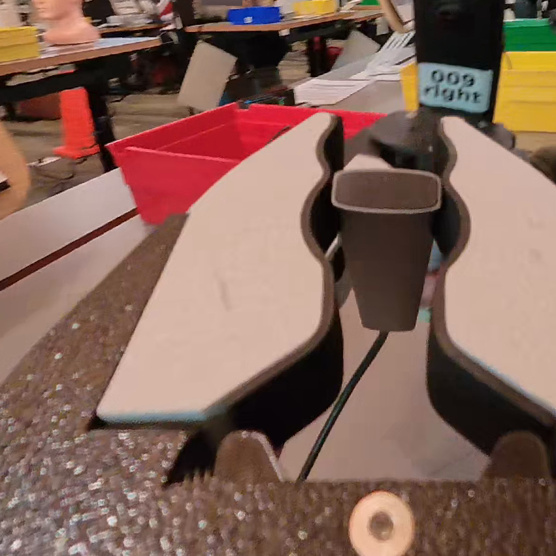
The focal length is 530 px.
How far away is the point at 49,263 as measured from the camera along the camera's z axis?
0.63 metres

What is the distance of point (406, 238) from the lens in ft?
0.32

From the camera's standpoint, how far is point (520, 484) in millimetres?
54

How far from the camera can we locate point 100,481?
0.07 metres

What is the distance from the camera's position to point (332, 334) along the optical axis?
7.8 centimetres

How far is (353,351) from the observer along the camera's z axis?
411 mm

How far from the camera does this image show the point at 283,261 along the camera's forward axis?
87mm

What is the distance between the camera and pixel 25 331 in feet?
1.70

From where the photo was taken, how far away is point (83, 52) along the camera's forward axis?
200.3 cm
